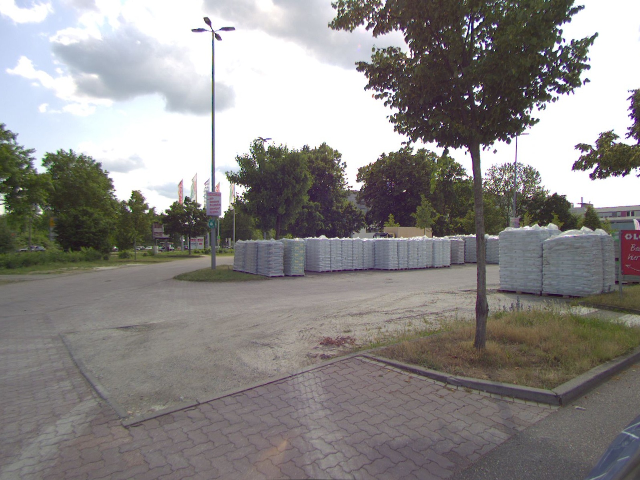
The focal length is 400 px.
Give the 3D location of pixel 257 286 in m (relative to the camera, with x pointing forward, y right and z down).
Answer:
(14.37, -2.25, 1.61)

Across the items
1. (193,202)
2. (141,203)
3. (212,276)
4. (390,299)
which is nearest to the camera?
(390,299)

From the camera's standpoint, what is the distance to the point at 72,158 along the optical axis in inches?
2031

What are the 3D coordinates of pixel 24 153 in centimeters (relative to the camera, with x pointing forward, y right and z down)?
(3933, -2957, -837)

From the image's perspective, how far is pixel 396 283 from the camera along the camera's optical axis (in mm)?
15539

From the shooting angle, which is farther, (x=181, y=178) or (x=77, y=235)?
(x=181, y=178)

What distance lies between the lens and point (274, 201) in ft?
70.4

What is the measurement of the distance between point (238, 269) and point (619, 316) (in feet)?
52.1

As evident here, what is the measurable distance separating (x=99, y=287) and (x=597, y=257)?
15.9 m

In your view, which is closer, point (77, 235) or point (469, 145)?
point (469, 145)

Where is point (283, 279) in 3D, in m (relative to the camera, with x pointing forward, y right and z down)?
(16.75, -1.56, 1.62)

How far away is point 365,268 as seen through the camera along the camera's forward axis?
23081 millimetres

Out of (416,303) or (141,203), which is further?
(141,203)

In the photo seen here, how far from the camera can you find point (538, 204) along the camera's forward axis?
78.3m

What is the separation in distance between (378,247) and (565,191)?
2719 inches

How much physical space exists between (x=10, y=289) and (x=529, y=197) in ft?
277

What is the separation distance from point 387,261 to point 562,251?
40.9 ft

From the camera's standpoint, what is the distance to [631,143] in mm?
9625

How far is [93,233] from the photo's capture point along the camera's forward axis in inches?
1563

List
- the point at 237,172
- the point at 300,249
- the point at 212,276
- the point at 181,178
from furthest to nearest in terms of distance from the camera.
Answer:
the point at 181,178
the point at 237,172
the point at 300,249
the point at 212,276

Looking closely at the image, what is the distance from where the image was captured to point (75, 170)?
50.8m

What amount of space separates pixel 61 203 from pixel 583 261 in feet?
181

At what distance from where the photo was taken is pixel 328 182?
247ft
